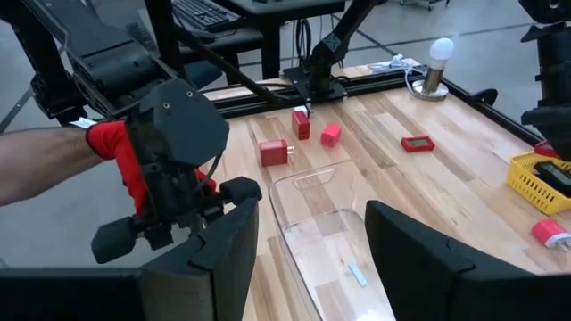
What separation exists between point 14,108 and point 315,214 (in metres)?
3.33

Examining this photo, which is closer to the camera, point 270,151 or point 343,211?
point 343,211

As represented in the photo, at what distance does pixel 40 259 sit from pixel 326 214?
1.67 metres

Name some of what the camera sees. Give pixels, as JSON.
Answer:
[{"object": "red glove", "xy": [112, 146]}]

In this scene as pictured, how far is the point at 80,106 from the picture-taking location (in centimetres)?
63.9

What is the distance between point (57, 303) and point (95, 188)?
2156mm

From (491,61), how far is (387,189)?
11.489 feet

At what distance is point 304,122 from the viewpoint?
66.2 centimetres

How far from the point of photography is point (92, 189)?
1.82 metres

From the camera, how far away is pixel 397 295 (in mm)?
82

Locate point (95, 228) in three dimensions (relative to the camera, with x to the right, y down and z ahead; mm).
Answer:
(-1061, 369, 1586)

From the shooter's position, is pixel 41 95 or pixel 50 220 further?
pixel 50 220

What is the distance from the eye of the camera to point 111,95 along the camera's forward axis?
244 mm

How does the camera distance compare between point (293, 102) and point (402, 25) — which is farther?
point (402, 25)

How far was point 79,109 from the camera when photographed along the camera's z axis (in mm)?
643

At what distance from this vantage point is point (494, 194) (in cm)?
54.0

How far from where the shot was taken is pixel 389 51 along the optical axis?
11.043 feet

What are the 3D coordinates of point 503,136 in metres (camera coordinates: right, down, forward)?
(0.510, -0.059, 0.674)
